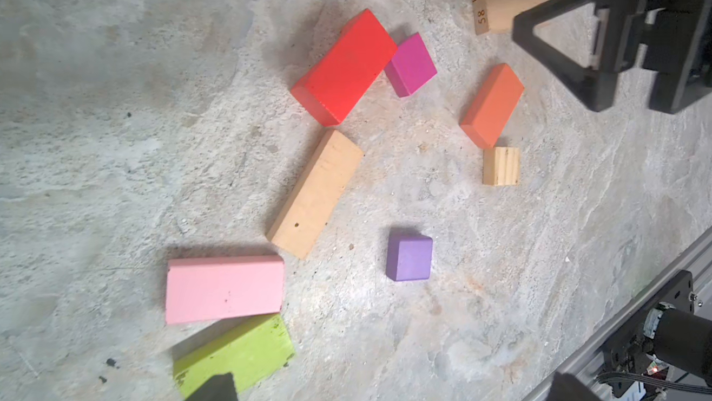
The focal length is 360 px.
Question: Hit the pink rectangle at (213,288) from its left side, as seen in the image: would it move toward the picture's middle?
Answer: yes

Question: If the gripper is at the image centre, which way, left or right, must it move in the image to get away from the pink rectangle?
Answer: right

